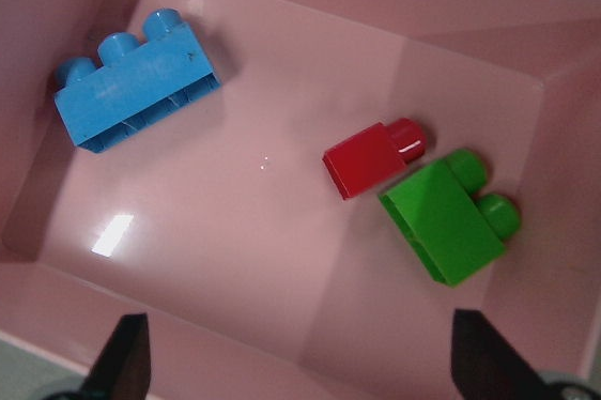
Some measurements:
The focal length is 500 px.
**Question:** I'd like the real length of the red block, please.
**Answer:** 6.5 centimeters.

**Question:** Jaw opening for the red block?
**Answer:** 3.4 centimeters.

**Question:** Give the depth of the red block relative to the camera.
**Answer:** 32.1 centimeters.

